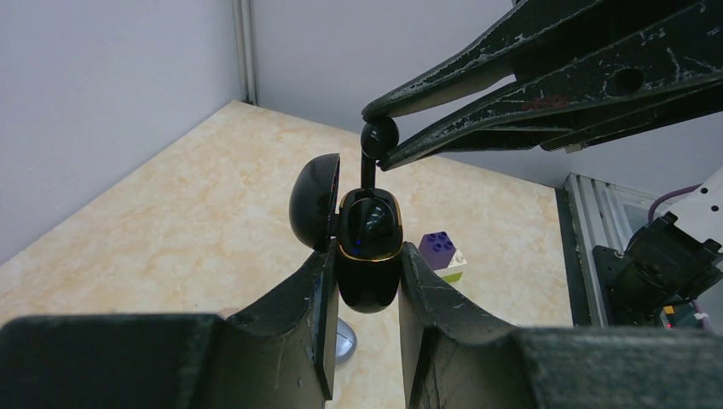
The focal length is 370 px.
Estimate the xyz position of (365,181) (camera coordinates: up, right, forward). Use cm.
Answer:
(0.9, -0.1, 14.0)

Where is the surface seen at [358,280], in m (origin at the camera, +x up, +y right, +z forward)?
(-0.025, -0.003, 0.119)

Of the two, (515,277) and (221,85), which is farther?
(221,85)

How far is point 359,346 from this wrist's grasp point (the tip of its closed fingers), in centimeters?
31.4

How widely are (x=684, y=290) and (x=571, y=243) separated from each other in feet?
0.639

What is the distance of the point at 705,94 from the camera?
0.122 meters

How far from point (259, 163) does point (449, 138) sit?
582 mm

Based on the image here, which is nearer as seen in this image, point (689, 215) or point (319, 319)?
point (319, 319)

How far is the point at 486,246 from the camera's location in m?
0.577

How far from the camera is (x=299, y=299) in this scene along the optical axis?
3.45 inches

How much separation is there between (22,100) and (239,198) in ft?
0.913

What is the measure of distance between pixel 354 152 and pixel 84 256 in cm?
45.8

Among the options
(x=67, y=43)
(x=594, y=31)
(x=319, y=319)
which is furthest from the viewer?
(x=67, y=43)

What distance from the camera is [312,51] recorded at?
2.523 feet

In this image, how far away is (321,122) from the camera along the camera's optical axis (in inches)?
34.10

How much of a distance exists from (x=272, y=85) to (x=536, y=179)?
24.71 inches

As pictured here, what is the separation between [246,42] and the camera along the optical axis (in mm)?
779

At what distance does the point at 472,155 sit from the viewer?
2.615ft

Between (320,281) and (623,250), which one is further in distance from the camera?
(623,250)

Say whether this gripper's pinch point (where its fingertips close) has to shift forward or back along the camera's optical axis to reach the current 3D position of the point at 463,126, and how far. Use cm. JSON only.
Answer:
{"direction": "back", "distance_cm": 2.5}

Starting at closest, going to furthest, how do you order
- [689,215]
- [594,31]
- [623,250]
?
[594,31]
[689,215]
[623,250]

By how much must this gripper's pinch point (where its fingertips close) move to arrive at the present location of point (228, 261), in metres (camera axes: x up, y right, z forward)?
(-0.057, -0.187, 0.346)

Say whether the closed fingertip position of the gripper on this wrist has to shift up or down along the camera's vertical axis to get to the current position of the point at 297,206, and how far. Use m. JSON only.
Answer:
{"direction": "up", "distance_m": 0.019}

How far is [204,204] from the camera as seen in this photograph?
56.6 centimetres

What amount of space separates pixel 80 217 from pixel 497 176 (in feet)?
2.291

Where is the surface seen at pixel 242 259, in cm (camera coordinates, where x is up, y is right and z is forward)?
(-7.5, -17.0, 49.9)

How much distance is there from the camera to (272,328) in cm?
6.7
